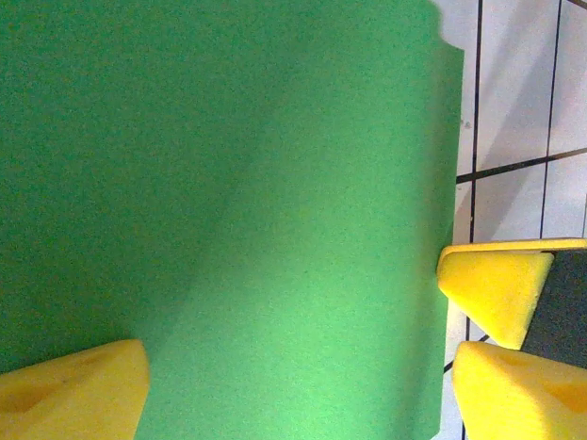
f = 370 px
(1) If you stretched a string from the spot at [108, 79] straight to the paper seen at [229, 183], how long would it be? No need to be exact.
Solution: around 4 cm
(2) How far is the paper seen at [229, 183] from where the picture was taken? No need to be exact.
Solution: around 10 cm
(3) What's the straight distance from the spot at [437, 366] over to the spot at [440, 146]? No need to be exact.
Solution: around 11 cm
